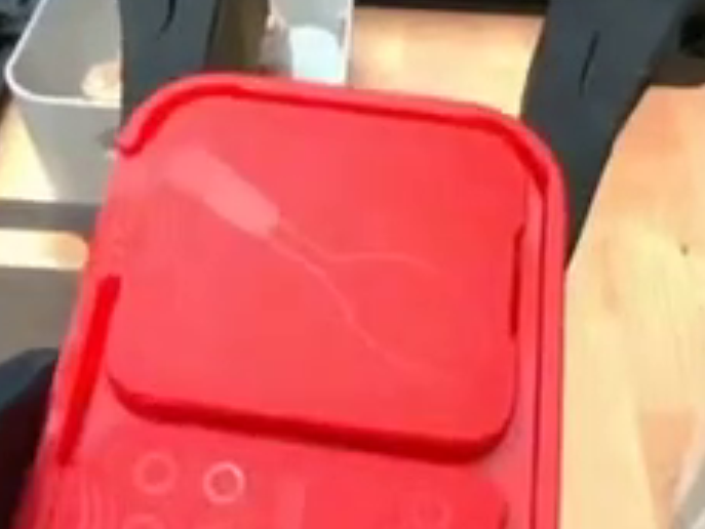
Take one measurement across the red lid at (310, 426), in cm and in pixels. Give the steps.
Actual size ≈ 4.5 cm
Opposite edges: (50, 400), (558, 452)
Apparent size = √((558 - 50)² + (452 - 400)²) = 511 px
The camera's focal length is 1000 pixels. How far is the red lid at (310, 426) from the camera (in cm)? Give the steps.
Depth = focal length × actual size / apparent size = 1000 × 4.5 / 511 = 8.8 cm
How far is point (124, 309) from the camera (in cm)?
9.1
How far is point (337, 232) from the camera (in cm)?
9.6
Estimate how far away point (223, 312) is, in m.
0.091
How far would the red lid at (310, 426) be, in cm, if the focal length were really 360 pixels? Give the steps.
Depth = focal length × actual size / apparent size = 360 × 4.5 / 511 = 3.2 cm
